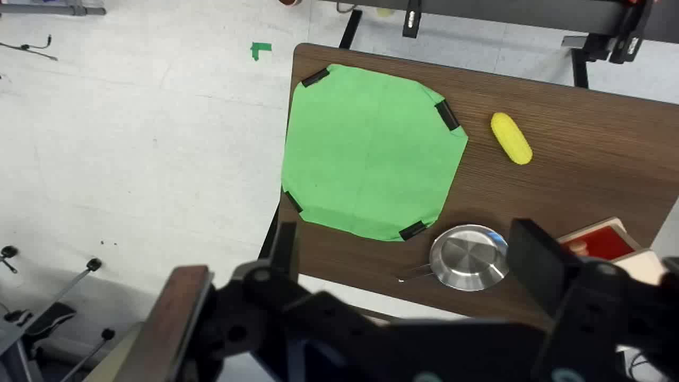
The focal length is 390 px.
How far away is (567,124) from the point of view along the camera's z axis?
0.577 meters

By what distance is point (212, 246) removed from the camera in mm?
1742

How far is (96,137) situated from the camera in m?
1.645

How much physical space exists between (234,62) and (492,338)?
1440mm

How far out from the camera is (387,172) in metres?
0.667

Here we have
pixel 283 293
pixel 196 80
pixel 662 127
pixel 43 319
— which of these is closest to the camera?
pixel 283 293

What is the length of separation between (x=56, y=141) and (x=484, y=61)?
1.765 metres

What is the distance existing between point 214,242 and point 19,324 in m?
1.053

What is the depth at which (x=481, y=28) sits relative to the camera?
3.836ft

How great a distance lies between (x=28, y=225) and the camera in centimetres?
194.7

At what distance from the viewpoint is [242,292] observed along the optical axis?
0.112 metres

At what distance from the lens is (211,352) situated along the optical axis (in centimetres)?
11.0

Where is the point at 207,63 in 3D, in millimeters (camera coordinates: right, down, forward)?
(-485, -465, 1403)

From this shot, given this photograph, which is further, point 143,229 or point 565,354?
point 143,229

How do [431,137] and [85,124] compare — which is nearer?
[431,137]

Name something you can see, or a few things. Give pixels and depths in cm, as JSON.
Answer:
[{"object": "yellow corn", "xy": [511, 138], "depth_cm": 57.4}, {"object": "green towel", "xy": [371, 154], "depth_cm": 66.2}, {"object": "metal pan", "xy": [469, 257], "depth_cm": 68.4}, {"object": "table", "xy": [599, 170], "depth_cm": 59.2}]

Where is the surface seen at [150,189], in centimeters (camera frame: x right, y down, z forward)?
(-83.2, -1.6, 169.4)

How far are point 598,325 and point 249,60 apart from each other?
4.667 feet
